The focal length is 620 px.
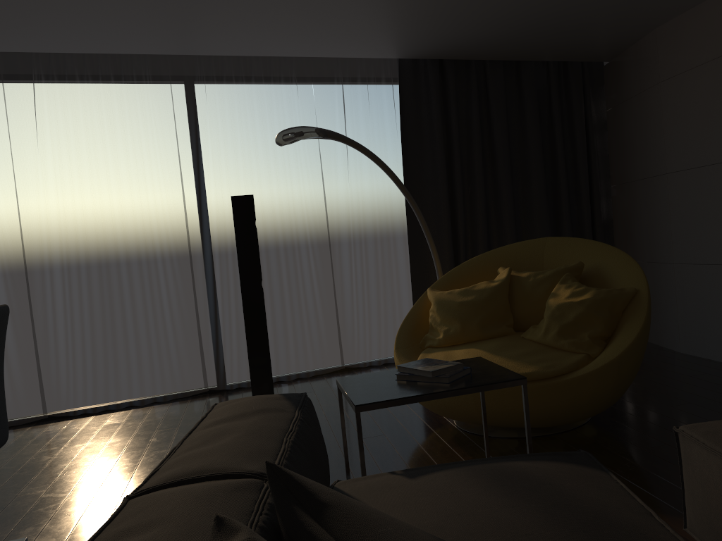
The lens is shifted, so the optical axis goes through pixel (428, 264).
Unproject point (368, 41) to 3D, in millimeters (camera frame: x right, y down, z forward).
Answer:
(-430, -1585, 4403)

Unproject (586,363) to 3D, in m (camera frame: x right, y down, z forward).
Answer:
(0.78, 0.50, 3.09)

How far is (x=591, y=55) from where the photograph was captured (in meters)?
5.31

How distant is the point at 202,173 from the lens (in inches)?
190

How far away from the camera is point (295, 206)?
5123 mm

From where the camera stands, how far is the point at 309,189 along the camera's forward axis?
5.12 m

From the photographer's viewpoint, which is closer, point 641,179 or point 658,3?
point 658,3

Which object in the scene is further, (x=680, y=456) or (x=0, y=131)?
(x=0, y=131)

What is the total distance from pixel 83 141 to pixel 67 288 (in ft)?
3.54

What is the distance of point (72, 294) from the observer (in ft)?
14.8

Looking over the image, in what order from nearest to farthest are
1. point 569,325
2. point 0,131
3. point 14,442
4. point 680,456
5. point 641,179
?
point 680,456 < point 569,325 < point 14,442 < point 0,131 < point 641,179

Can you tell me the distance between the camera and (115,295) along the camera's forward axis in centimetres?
462

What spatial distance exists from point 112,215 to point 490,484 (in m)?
4.10

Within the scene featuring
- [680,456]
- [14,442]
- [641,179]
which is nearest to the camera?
[680,456]

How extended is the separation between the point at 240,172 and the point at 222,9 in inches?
60.5

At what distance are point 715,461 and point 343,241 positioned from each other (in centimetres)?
386

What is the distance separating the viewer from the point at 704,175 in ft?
14.4

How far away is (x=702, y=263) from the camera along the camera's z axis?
449 cm

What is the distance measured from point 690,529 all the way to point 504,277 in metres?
1.94

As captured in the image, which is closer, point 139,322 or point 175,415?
point 175,415

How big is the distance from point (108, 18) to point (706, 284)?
4.25 metres

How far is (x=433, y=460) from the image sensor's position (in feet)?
9.83

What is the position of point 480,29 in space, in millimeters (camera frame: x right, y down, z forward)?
(363, -1658, 4370)
